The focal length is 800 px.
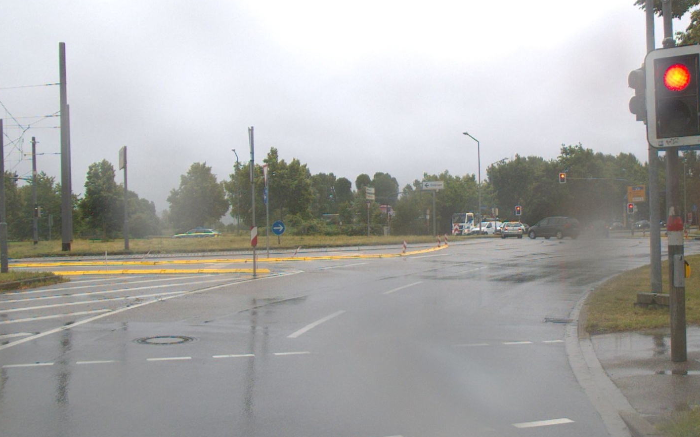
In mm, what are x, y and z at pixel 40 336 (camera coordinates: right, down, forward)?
(-3974, 1450, 10472)

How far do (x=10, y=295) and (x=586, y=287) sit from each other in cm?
1177

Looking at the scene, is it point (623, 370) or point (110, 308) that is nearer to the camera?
point (623, 370)

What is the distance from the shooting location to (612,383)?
24.4 feet

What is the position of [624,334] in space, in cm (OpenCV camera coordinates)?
(375, 151, 1073)

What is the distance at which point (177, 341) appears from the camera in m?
9.87

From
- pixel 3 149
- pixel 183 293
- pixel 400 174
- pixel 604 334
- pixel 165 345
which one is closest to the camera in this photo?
pixel 165 345

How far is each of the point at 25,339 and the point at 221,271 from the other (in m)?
11.8

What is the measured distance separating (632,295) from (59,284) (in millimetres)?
12317

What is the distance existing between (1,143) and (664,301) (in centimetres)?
1492

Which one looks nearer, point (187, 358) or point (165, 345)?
point (187, 358)

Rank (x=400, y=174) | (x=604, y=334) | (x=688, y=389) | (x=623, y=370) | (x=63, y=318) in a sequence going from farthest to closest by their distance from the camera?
(x=400, y=174) > (x=63, y=318) > (x=604, y=334) > (x=623, y=370) > (x=688, y=389)

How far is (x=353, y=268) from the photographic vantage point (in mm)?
23342

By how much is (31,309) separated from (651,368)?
10090 mm

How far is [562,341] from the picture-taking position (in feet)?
33.2

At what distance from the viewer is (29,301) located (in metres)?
15.0

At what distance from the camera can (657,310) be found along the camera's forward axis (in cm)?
1196

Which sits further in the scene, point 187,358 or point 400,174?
point 400,174

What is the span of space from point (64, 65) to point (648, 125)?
31.3 meters

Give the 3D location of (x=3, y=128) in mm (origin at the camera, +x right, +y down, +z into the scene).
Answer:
(-8034, -1993, 18984)

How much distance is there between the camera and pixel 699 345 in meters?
9.20

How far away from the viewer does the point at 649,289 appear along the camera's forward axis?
15187 mm

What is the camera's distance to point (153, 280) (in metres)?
19.5
